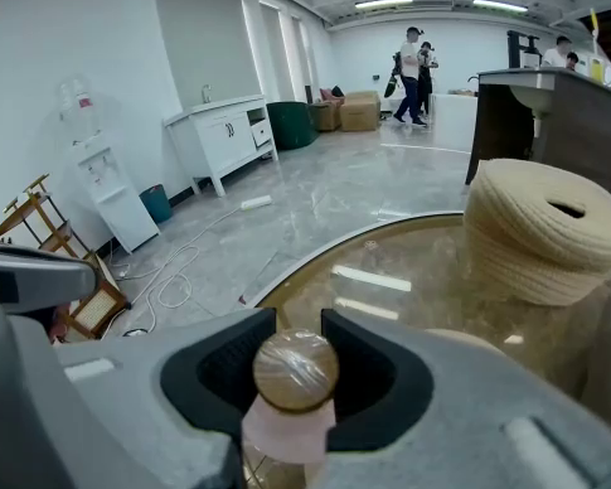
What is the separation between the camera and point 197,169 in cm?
151.5

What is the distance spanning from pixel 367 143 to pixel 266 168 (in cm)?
132.8

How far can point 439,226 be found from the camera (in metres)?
0.257

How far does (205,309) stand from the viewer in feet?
2.396

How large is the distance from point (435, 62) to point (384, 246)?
477.1 centimetres

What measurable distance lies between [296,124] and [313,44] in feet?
9.370

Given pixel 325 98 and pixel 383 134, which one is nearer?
pixel 383 134

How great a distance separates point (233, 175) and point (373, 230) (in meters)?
2.090

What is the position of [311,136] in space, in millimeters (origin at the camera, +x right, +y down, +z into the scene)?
(100, -1563, 2499)

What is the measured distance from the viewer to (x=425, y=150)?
1.696 meters

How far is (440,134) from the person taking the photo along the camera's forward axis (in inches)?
66.92

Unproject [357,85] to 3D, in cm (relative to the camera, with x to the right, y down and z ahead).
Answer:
(143.2, -417.9, 393.4)

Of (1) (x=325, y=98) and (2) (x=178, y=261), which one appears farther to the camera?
(1) (x=325, y=98)

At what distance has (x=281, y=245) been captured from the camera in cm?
96.0

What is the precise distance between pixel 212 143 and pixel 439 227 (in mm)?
1675

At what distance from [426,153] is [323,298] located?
2.106 m

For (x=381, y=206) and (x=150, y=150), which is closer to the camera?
(x=381, y=206)

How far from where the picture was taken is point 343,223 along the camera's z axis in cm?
100.7

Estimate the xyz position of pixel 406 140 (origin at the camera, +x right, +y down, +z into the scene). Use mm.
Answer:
(1317, -1297, 2063)

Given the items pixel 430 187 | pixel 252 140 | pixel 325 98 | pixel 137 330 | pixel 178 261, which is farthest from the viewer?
pixel 325 98

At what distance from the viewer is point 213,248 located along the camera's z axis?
102.9 cm

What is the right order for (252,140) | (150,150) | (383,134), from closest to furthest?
(150,150) < (252,140) < (383,134)

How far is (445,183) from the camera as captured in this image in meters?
1.146
